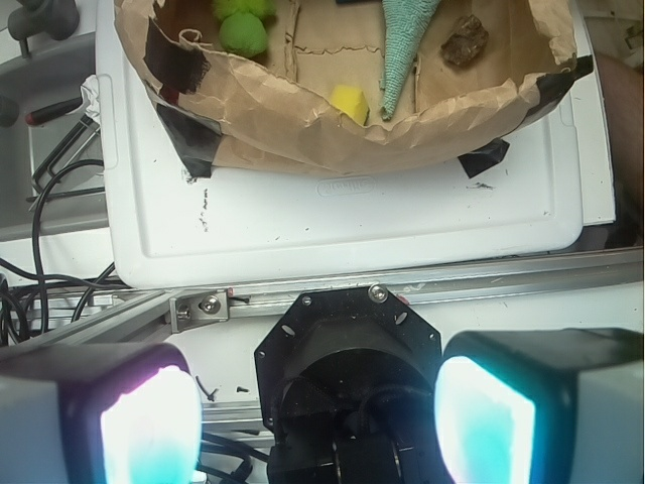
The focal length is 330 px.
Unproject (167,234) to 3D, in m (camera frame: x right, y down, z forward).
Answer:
(-0.138, -0.012, 0.330)

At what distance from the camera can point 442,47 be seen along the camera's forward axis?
0.912 ft

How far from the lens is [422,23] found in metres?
0.25

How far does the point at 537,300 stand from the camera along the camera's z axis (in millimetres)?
311

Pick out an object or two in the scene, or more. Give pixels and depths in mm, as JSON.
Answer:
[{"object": "green sponge", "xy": [241, 25], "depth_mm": 254}, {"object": "aluminium rail", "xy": [423, 287], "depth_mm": 312}]

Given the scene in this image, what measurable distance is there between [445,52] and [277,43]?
145mm

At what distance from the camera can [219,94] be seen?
0.17m

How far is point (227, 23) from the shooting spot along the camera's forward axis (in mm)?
256

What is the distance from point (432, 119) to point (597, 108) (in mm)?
259

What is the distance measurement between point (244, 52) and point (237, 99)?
122 mm

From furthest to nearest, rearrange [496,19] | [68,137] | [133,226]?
[68,137], [133,226], [496,19]

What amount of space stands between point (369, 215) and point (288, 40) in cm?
16.9

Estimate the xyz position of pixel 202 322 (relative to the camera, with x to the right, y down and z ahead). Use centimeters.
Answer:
(-10.1, 7.3, 32.0)

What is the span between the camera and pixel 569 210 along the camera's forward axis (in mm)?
296

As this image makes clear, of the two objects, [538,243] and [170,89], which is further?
[538,243]

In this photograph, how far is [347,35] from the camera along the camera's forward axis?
0.28 metres

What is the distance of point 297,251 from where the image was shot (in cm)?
32.1

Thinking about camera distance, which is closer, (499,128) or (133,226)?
(499,128)
